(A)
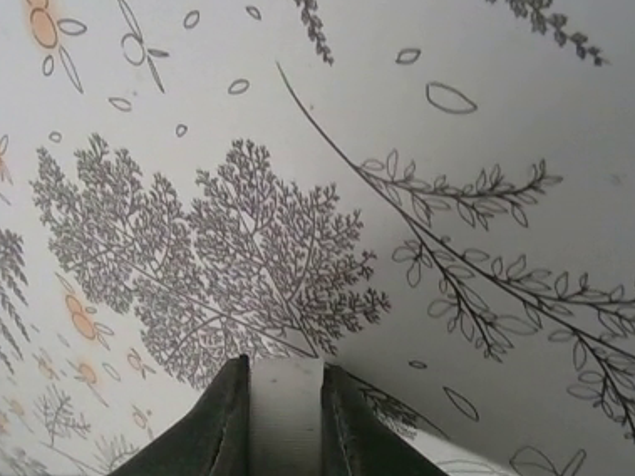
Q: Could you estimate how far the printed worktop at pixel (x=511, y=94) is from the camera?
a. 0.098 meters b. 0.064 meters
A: a. 0.098 meters
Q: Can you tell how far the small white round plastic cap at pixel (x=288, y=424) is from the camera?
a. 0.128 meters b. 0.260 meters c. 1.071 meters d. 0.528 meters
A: a. 0.128 meters
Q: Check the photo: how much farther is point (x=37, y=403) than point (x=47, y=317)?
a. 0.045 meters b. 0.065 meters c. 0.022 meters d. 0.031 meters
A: a. 0.045 meters
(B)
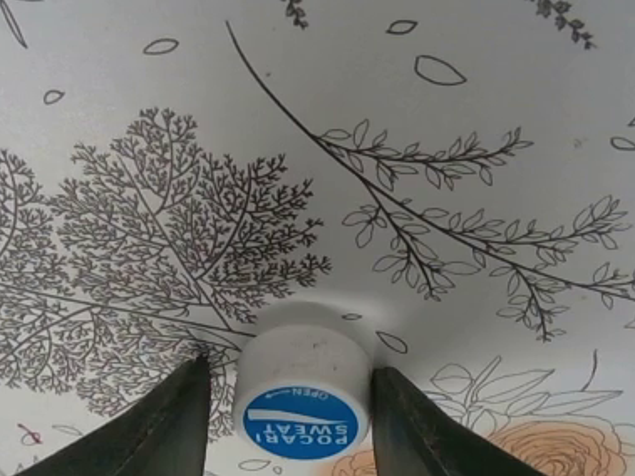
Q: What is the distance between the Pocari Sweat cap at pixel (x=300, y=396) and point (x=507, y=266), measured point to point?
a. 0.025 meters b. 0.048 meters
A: b. 0.048 meters
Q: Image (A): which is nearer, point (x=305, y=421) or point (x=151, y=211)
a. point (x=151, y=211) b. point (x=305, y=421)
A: b. point (x=305, y=421)
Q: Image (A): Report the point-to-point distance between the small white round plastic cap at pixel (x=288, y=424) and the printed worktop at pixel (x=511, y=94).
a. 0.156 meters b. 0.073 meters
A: b. 0.073 meters
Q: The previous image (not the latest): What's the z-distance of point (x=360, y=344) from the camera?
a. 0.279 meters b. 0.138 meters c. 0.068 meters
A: b. 0.138 meters
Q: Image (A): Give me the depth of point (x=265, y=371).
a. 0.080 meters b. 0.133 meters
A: b. 0.133 meters
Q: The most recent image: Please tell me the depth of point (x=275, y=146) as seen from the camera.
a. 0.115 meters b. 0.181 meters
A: a. 0.115 meters
